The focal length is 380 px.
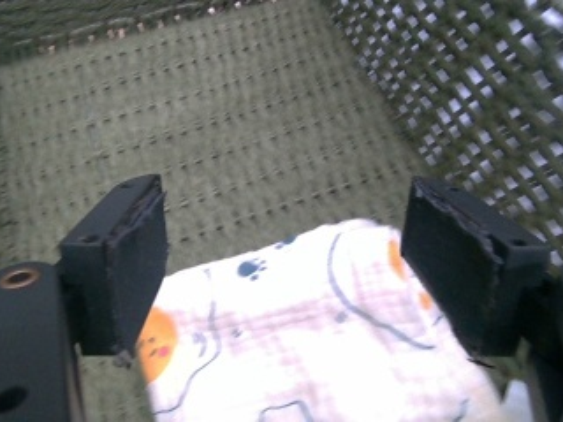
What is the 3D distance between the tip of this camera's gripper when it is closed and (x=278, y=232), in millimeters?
110

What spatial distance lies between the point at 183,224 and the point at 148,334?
0.067 m

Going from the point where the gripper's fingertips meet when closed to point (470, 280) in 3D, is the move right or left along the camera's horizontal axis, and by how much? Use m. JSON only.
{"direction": "right", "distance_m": 0.036}

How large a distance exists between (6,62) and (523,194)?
0.337 meters

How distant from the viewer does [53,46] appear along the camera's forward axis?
274 mm

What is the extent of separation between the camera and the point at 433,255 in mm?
95

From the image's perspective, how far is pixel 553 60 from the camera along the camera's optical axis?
5.90 inches

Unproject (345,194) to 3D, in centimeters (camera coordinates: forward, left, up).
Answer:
(23.4, -3.8, 1.0)

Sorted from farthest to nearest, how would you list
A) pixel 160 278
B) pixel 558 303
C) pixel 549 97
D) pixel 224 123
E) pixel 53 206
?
pixel 224 123, pixel 53 206, pixel 549 97, pixel 160 278, pixel 558 303

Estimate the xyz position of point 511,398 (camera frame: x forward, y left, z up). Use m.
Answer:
(0.179, -0.105, -0.086)

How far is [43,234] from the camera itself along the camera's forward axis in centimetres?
21.3

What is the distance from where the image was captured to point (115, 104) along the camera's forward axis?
0.833 ft

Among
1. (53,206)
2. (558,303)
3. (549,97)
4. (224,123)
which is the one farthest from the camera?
(224,123)

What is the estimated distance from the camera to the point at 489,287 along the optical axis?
0.076 meters

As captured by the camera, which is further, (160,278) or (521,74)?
(521,74)

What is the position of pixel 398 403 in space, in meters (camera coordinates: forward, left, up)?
(0.172, -0.052, -0.086)

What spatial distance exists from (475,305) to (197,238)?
0.163 m

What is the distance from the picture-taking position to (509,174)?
0.605ft

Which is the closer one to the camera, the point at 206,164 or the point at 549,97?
the point at 549,97

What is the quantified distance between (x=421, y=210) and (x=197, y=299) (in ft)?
0.383

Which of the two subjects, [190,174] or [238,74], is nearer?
[190,174]

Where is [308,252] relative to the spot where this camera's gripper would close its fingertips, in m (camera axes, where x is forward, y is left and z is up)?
(0.076, -0.009, -0.018)

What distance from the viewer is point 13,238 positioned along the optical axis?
21.2cm

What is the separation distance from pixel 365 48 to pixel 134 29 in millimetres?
172

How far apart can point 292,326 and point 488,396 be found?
9.3cm

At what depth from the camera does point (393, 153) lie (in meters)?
0.248

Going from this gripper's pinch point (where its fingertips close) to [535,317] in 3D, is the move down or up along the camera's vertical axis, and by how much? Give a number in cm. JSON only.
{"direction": "down", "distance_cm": 1.8}
